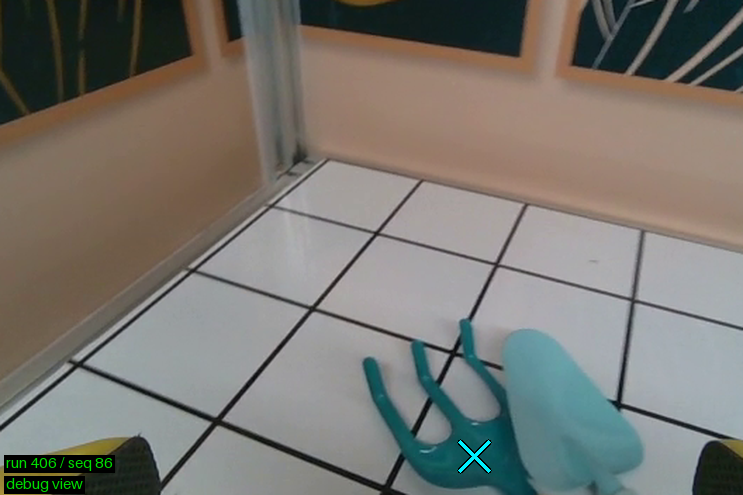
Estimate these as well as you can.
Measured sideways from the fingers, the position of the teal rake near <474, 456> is 1.0 inches to the right.
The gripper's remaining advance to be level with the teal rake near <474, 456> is 5.3 inches.
